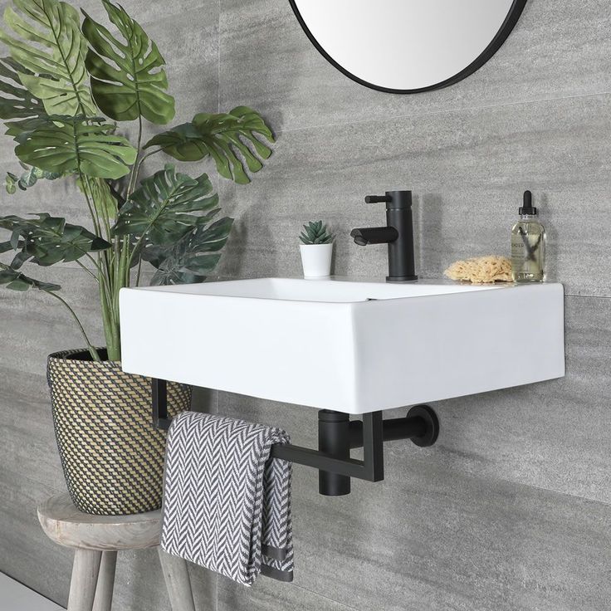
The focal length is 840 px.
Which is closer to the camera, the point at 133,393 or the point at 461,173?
the point at 461,173

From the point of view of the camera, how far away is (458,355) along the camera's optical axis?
46.0 inches

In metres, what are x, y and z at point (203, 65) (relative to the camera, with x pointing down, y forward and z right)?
(-0.57, 1.99, -0.24)

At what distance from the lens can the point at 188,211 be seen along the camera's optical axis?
1.74 metres

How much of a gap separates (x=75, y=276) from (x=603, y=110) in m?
1.61

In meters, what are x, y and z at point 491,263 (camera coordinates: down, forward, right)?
(-0.07, 1.35, 0.30)

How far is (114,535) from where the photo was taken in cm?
178

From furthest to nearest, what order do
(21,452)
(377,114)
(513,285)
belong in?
(21,452), (377,114), (513,285)

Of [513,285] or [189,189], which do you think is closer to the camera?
[513,285]

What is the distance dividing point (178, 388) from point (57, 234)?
427 millimetres

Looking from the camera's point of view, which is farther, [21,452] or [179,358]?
[21,452]

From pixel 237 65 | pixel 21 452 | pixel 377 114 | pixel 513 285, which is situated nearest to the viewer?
pixel 513 285

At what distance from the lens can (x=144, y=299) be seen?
4.58 feet

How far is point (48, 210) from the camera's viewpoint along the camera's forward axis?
2.54 m

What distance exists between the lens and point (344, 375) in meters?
1.06

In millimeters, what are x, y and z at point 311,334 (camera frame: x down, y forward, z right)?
(38, 1104, 8)

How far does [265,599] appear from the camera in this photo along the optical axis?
1.95 metres

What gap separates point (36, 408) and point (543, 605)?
1.75m

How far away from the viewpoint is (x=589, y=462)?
1.33m

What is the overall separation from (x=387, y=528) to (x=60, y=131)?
3.31 ft

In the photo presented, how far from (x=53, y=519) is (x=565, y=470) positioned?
108cm

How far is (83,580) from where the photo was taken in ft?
6.09

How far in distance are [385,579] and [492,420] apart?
44 centimetres
